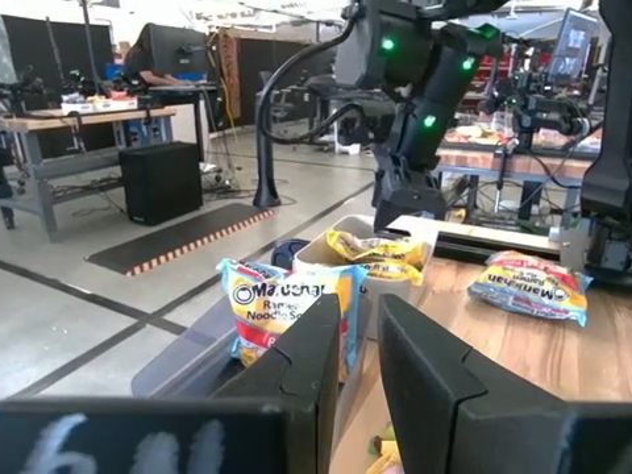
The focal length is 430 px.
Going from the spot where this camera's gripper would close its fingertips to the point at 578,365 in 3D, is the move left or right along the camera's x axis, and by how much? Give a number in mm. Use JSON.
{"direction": "right", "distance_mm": 263}

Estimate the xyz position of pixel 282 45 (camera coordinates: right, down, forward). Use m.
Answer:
(-0.429, -2.460, 5.493)

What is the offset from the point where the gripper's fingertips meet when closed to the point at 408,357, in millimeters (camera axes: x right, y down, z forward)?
(5, 2, -31)

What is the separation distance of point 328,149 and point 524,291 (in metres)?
5.919

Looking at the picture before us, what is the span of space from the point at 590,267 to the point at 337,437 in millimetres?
473

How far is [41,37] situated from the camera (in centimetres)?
371.8

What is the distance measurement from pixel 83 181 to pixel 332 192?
91.12 inches

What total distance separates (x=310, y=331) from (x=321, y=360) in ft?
0.042

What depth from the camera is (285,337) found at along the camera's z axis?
7.7 cm

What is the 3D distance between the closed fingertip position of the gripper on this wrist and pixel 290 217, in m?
3.524

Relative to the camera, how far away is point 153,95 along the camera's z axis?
12.350 feet

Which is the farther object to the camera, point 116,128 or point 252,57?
point 252,57

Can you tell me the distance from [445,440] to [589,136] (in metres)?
1.913

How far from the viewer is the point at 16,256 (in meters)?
2.876

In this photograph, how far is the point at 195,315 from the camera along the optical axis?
7.183ft

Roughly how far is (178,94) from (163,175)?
999mm

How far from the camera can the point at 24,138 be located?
2971 millimetres

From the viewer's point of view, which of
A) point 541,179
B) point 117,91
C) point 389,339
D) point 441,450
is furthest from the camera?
point 117,91

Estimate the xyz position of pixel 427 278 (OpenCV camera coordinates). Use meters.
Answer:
(0.166, 0.062, 0.631)

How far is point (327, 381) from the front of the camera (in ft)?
0.216

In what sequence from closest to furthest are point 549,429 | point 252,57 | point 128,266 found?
point 549,429 → point 128,266 → point 252,57

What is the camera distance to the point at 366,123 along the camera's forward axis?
1.340 feet

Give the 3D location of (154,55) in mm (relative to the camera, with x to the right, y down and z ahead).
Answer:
(-1466, -1647, 3901)

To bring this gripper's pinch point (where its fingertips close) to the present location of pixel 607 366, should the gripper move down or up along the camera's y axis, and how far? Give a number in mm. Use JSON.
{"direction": "down", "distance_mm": 115}

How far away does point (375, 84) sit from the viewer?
0.358 metres

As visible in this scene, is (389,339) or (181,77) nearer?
(389,339)
